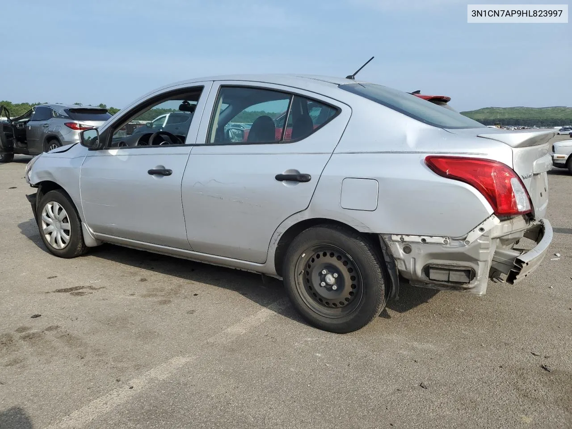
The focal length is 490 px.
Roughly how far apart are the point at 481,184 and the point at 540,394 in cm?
118

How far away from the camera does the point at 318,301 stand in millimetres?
3477

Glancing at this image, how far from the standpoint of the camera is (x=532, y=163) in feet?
10.2

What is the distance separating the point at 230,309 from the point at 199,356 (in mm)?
795

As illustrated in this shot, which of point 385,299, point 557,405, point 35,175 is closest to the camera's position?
point 557,405

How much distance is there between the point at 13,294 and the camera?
4.12 m

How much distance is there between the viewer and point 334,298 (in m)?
3.38

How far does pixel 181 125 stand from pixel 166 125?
0.33 meters

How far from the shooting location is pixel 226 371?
2.91 m

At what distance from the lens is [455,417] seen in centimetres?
248

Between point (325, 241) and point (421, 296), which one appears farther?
point (421, 296)

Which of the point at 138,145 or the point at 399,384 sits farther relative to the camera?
the point at 138,145

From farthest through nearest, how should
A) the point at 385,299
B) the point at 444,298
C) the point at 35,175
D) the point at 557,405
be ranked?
1. the point at 35,175
2. the point at 444,298
3. the point at 385,299
4. the point at 557,405

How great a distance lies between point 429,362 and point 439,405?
0.46 m

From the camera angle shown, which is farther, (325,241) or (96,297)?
(96,297)

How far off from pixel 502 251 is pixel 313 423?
154cm

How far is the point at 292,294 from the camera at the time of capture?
3.53 meters

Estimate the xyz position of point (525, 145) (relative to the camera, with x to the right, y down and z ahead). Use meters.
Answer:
(1.46, -0.42, 3.00)

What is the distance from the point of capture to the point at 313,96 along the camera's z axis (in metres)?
3.48

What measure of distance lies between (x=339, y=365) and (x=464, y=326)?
3.64 ft

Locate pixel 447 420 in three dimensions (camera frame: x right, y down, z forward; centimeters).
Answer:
(80, 102, 245)

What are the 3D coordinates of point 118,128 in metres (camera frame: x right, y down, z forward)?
(-1.57, -0.81, 4.62)

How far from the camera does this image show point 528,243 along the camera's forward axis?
12.3 ft
